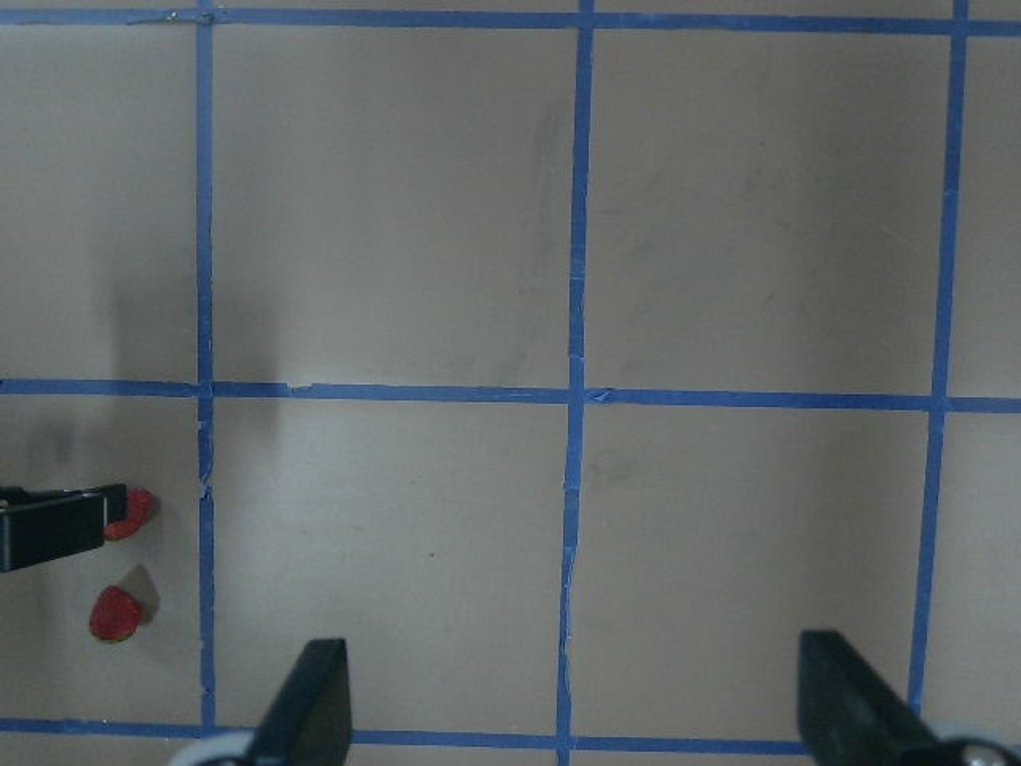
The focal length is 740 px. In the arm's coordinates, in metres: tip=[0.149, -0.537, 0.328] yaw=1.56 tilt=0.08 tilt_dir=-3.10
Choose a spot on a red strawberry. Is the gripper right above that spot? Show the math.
Red strawberry: at (115, 618)
Where the gripper would land: (539, 464)
Offset right in the picture ≈ -0.272 m
Offset up in the picture ≈ -0.091 m
Picture right, in the arm's axes = (cos(yaw), sin(yaw)) = (cos(1.56), sin(1.56)) = (0.011, 1.000)
Picture up, in the arm's axes = (-sin(yaw), cos(yaw)) = (-1.000, 0.011)
Move = offset right * picture right + offset up * picture up = -0.272 * (0.011, 1.000) + (-0.091) * (-1.000, 0.011) = (0.088, -0.273) m
Target = tip + move = (0.149, -0.537) + (0.088, -0.273) = (0.237, -0.810) m
Distance to move = sqrt(0.088^2 + (-0.273)^2) = 0.287 m
Lined up (within 0.02 m)? 0.287 >= 0.02, so no
